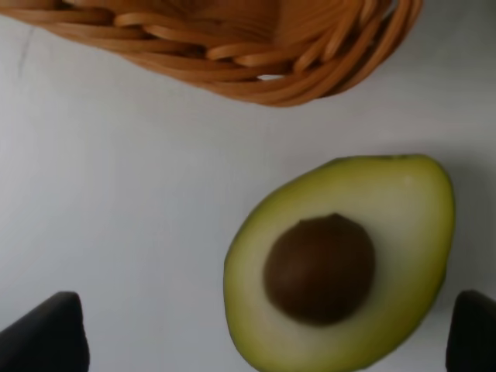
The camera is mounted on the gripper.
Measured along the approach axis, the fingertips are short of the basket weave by 2.1 cm.
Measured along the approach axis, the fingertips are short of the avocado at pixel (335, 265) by 2.9 cm.
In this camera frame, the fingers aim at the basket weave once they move up.
